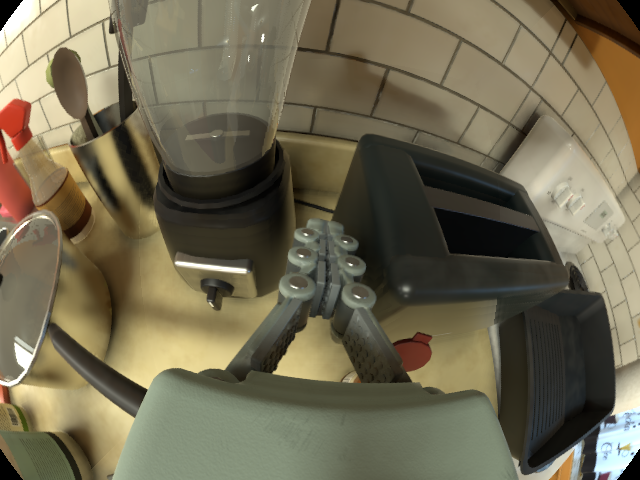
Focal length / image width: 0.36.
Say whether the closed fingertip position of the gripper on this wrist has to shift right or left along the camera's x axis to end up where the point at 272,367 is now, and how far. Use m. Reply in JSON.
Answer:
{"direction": "left", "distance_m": 0.018}

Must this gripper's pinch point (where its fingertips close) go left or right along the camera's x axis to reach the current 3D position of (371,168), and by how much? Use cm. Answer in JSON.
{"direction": "right", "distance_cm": 3.7}

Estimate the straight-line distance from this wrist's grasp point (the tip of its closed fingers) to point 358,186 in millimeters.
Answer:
64

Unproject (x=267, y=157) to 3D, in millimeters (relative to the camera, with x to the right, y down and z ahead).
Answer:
(-41, -64, 169)

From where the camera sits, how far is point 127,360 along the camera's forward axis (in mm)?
183

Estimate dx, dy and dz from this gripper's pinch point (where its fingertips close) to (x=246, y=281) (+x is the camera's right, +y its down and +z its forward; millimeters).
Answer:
(-72, 36, 59)

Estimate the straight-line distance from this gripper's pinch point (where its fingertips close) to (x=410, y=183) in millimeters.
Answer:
78

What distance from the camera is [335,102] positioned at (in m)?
0.26

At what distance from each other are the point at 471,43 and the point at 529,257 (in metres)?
0.27

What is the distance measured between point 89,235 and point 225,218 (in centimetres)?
33.3

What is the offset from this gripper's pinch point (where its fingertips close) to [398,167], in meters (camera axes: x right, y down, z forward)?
(0.058, -0.059, 0.014)

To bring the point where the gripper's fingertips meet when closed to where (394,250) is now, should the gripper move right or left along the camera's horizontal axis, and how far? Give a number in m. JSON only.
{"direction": "right", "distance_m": 0.040}

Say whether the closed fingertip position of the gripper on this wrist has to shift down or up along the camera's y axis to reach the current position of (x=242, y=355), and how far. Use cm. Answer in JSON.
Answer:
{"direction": "down", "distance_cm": 3.2}

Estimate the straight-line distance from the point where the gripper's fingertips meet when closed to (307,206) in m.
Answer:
0.22

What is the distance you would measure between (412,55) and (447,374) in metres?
0.41

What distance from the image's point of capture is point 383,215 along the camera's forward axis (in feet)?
0.46

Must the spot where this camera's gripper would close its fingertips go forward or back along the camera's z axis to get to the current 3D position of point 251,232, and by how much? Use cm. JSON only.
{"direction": "forward", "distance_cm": 3.0}

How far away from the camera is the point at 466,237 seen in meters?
0.18

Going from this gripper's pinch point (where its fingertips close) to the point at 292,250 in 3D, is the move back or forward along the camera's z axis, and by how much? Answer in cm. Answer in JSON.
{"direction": "back", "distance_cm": 3.7}

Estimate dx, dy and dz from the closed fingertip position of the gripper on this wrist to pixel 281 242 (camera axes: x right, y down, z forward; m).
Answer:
(-0.039, -0.001, 0.071)
